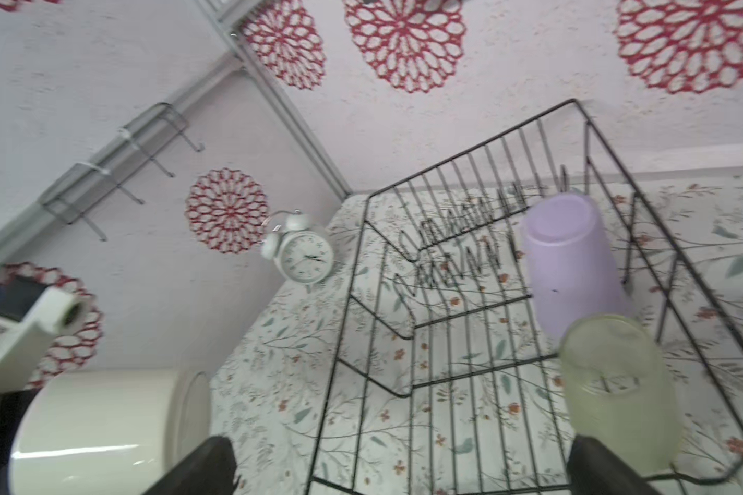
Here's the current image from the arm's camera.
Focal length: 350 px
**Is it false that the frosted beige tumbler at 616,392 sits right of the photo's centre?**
no

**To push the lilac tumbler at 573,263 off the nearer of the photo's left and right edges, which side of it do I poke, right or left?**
left

